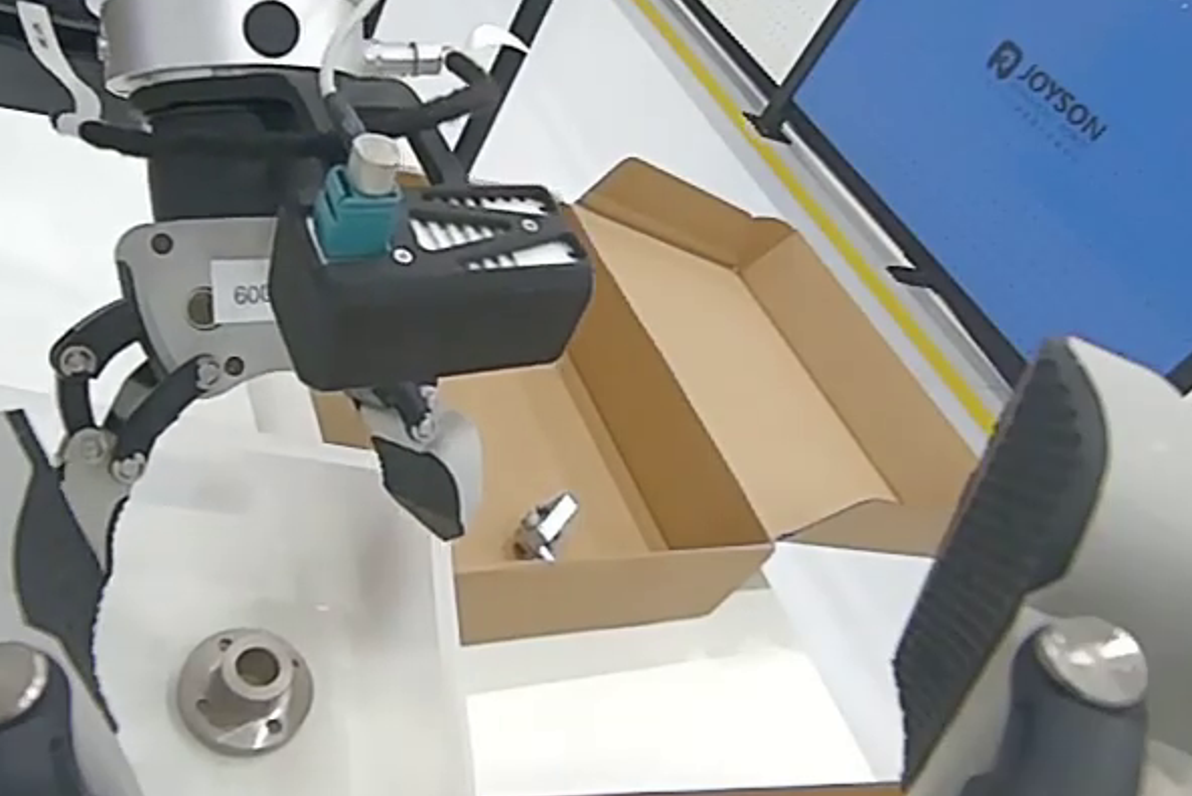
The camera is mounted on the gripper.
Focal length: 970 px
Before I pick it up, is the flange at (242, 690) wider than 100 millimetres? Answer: no
